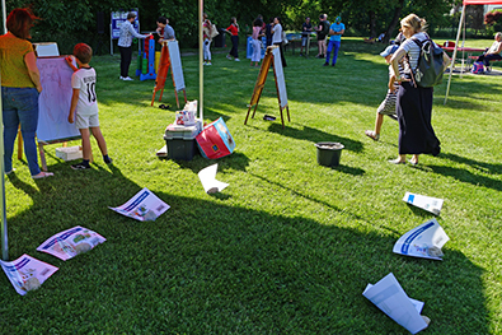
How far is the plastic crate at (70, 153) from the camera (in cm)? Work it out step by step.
Edges: (55, 155), (82, 151)
True size ~ 36.5 cm
Apparent size = sqrt((82 - 55)**2 + (155 - 151)**2) = 27 px
Focal length ~ 420 px
Distance from the camera = focal length * true size / apparent size = 420 * 36.5 / 27 = 567.8 cm
